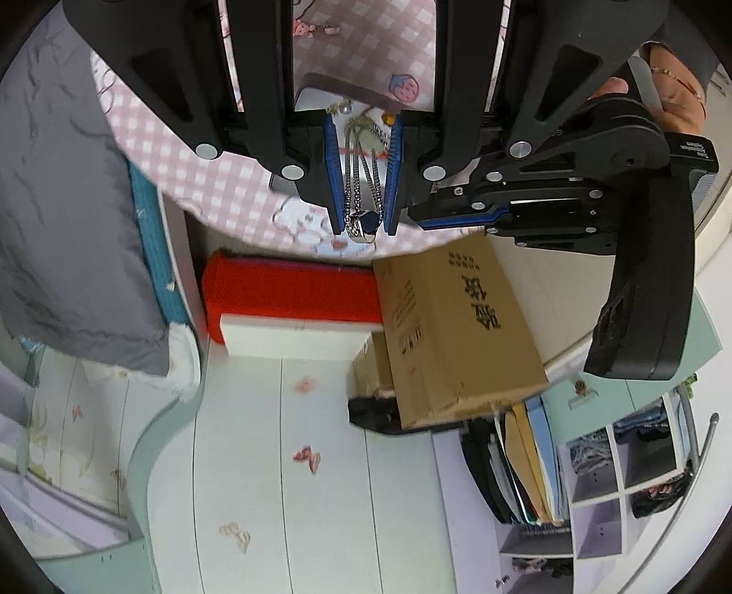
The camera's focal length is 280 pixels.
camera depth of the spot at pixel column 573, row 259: 30.6 inches
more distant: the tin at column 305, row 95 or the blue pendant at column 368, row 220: the tin
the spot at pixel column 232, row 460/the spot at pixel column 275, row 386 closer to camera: the spot at pixel column 232, row 460
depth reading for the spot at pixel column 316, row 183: 3.4 inches
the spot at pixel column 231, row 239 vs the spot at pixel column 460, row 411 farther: the spot at pixel column 231, row 239
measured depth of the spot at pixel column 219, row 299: 39.8 inches
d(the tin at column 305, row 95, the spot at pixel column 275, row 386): 50.7 inches
